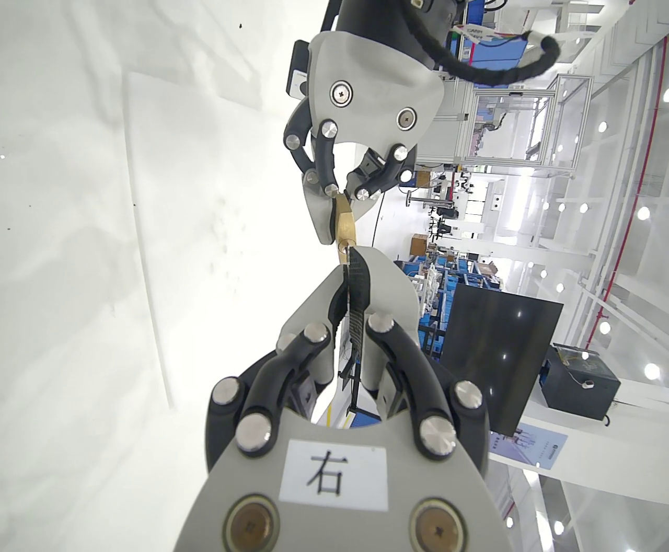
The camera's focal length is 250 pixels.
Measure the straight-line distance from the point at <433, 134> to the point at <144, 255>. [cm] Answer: 342.6
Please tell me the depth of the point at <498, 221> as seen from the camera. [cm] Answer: 619.3
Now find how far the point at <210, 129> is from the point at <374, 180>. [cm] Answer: 16.8
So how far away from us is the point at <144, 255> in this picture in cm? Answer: 19.7
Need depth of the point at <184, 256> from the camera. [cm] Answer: 22.8
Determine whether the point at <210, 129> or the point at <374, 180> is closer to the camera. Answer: point at <374, 180>
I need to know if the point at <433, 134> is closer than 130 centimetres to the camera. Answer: no
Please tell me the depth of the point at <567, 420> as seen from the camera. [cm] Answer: 265.0
